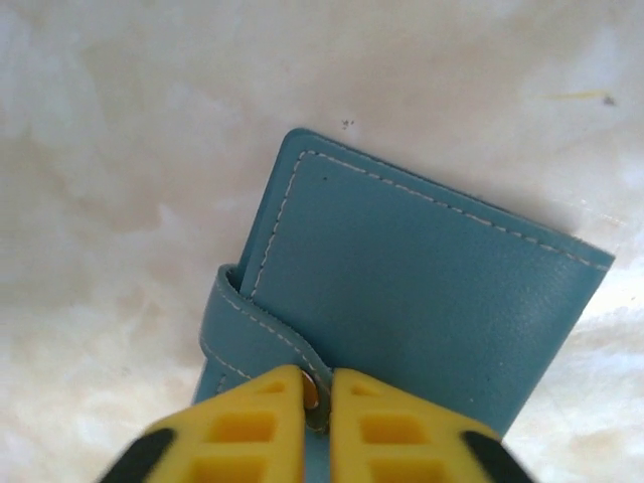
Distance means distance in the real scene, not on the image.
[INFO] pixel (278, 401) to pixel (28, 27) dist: 12.5 cm.
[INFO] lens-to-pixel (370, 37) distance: 9.3 cm.
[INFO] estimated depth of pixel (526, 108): 8.9 cm.
